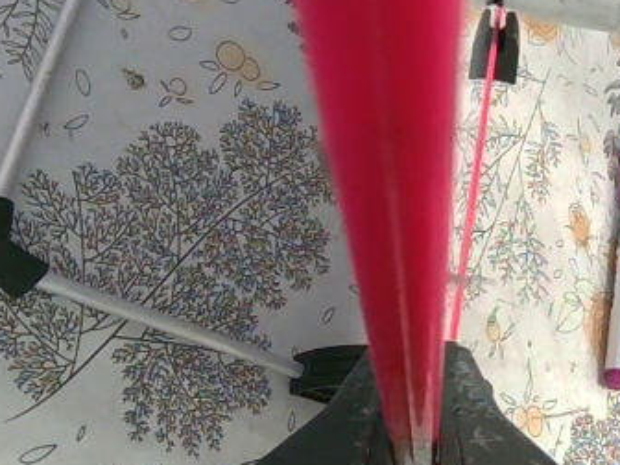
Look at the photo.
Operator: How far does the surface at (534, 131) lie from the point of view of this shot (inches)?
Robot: Roughly 14 inches from the viewpoint.
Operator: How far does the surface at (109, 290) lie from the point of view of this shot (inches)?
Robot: The camera is 9 inches from the surface at (109, 290).
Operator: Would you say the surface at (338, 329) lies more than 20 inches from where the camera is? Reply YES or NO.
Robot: NO
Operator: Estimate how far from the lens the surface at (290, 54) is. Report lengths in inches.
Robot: Looks like 11 inches.
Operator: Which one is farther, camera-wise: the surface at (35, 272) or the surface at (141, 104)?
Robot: It's the surface at (141, 104).
